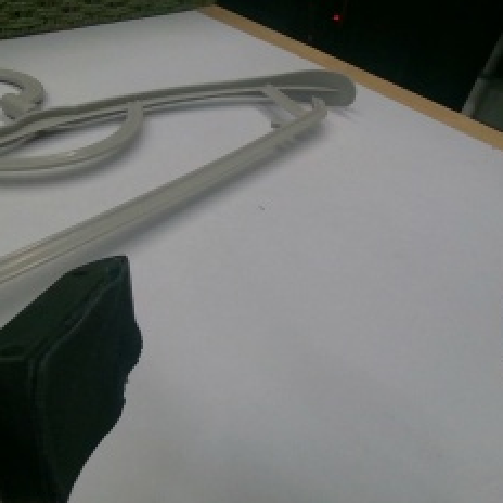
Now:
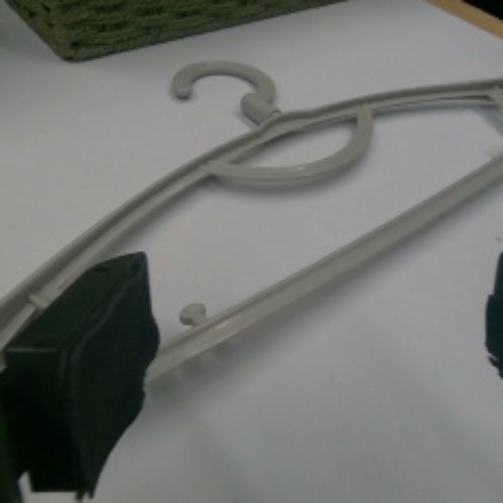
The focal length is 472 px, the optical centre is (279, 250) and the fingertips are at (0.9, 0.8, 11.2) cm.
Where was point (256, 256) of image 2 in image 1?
out of view
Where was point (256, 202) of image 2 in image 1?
[5, 192]
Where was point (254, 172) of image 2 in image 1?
[3, 162]
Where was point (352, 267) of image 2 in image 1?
[104, 242]
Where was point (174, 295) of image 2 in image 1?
out of view
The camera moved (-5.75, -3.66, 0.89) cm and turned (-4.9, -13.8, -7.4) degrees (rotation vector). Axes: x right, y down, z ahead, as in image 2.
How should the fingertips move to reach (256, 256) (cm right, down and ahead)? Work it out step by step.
Match in image 1: out of view, so can't triangulate
Estimated depth ≈ 21.3 cm
Right of the camera = (x − centre x) × depth ÷ focal length = (256 − 279) × 21.3 ÷ 472 = -1.0 cm
Down from the camera = (y − centre y) × depth ÷ focal length = (256 − 250) × 21.3 ÷ 472 = 0.3 cm
Offset = (right, down, depth) − fingertips = (-1.0, 0.3, 21.3) − (0.9, 0.8, 11.2) = (-1.9, -0.5, 10.1) cm
Between the fingers? no
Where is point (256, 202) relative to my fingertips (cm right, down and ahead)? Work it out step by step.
Match in image 1: (5, 192)
Lens distortion: small
Without the rotation = (5, 192) rotated by (4.9, 13.8, 7.4) degrees = (148, 133)
Shift in x = 148 − 256 = -108 px
Pixels from centre = 148 − 279 = -131 px
Depth = (focal length × move right − pixels from centre × move ahead) ÷ shift = (472 × (-5.75) − (-131) × 0.89) ÷ (-108) = (-2714 − (-116.59)) ÷ (-108) = -2597.41 ÷ (-108) = 24.1 cm
Right of the camera = (x − centre x) × depth ÷ focal length = (256 − 279) × 24.1 ÷ 472 = -1.2 cm
Down from the camera = (y − centre y) × depth ÷ focal length = (202 − 250) × 24.1 ÷ 472 = -2.5 cm
Offset = (right, down, depth) − fingertips = (-1.2, -2.5, 24.1) − (0.9, 0.8, 11.2) = (-2.1, -3.3, 12.9) cm
Between the fingers? no
